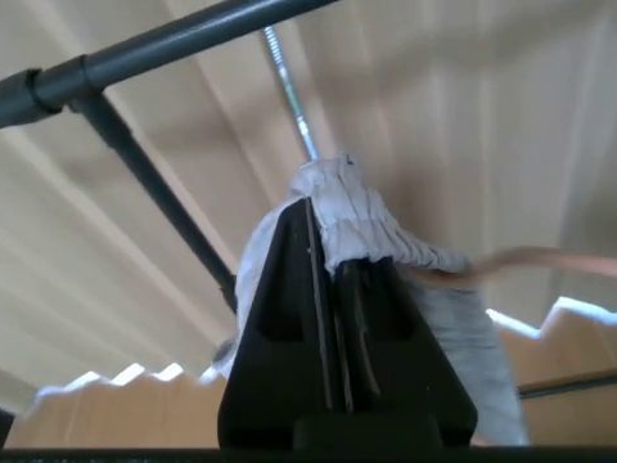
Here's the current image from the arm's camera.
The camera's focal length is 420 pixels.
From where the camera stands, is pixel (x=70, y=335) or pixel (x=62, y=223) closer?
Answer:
Pixel (x=62, y=223)
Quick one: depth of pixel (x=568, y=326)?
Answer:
1134mm
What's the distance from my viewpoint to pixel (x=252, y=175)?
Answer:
755mm
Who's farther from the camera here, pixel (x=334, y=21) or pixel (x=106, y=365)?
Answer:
Pixel (x=106, y=365)
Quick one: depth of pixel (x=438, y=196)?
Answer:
761mm
